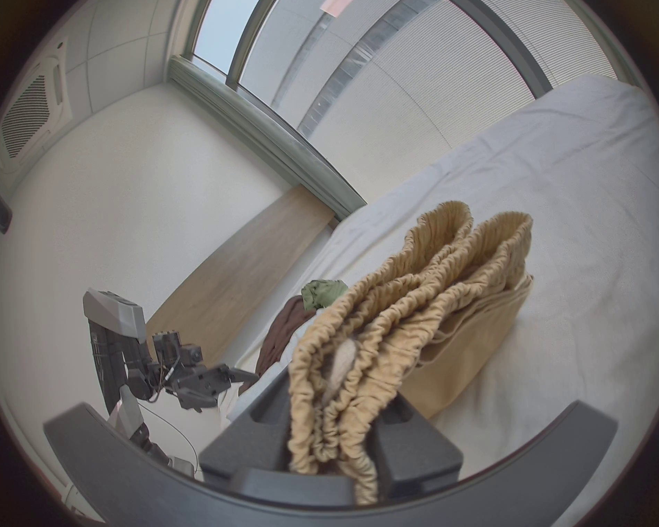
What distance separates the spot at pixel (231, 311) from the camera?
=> about 85.8 centimeters
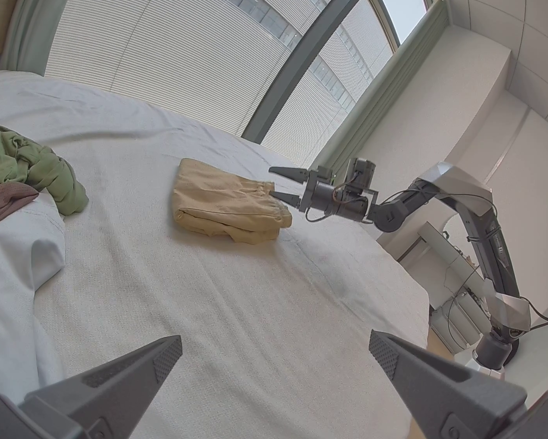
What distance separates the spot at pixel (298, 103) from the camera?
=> about 145.9 centimeters
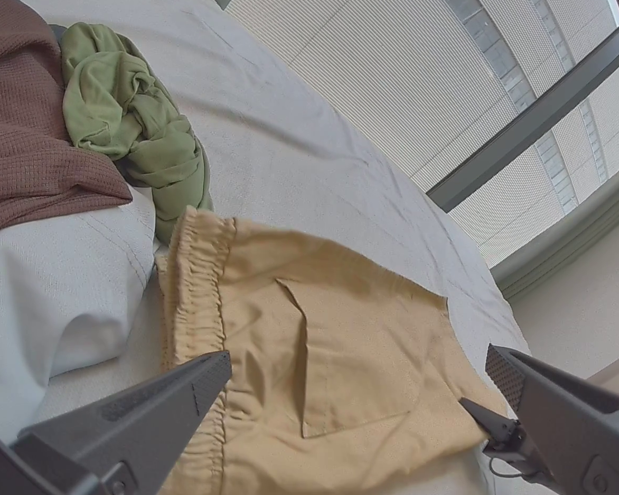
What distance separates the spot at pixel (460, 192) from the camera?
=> about 125.9 centimeters
